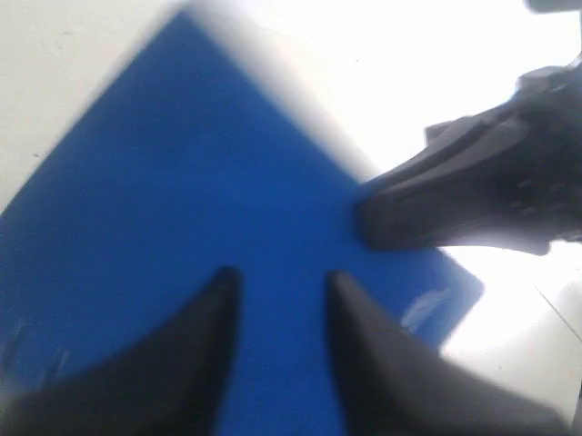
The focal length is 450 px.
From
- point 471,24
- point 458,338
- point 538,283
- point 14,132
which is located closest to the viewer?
point 14,132

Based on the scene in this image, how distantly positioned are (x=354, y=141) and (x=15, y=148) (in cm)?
41.7

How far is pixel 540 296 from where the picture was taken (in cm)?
60.7

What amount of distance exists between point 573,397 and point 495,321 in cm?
11.0

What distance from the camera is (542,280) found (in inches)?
25.34

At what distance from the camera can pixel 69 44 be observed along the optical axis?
1.362ft

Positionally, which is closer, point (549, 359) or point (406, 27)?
point (549, 359)

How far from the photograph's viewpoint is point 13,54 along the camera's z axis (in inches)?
14.47

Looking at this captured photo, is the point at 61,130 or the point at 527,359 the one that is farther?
the point at 527,359

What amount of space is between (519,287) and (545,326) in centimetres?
5.5

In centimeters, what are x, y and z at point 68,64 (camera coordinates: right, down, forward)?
(-19.3, -11.7, 39.6)

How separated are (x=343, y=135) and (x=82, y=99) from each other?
13.42 inches

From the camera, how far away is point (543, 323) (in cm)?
55.9

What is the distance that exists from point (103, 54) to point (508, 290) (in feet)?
1.763

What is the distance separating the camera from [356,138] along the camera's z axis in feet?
2.053

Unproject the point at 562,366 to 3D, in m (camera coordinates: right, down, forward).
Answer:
(0.311, 0.192, 0.514)

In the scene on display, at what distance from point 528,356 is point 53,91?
53.2cm

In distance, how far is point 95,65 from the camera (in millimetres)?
414

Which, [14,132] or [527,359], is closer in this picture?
[14,132]

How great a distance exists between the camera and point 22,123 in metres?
0.324

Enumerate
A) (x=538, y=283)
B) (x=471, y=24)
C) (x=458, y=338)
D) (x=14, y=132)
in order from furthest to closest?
(x=471, y=24) → (x=538, y=283) → (x=458, y=338) → (x=14, y=132)

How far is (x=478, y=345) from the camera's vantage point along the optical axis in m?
0.452

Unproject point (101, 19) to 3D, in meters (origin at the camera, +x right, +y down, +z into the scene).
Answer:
(-0.196, -0.186, 0.471)
